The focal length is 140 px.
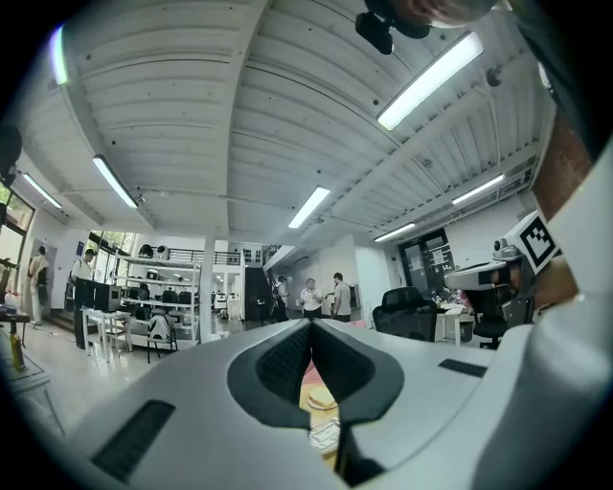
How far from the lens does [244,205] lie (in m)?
2.603

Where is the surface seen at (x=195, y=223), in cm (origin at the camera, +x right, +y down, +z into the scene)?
(-271.6, -55.0, 295.2)

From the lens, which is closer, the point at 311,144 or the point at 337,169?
the point at 311,144

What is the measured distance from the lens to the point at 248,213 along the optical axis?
9.522 ft

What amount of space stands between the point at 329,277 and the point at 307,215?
8.532 ft

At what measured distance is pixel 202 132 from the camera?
1.157 metres

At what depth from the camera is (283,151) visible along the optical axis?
1.623m

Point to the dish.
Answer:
[321,399]

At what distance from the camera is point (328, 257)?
459.5 cm

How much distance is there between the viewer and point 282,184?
2.198 metres

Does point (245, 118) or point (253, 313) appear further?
point (253, 313)

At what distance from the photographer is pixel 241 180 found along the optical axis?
6.570ft

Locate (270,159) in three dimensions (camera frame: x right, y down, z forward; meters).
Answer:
(-0.505, -1.155, 1.718)

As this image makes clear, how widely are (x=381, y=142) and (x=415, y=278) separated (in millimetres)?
4715

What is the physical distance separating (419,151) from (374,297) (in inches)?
134.06

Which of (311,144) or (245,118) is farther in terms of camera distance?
(311,144)

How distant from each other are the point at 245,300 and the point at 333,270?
10.398ft

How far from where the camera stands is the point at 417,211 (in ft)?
9.991
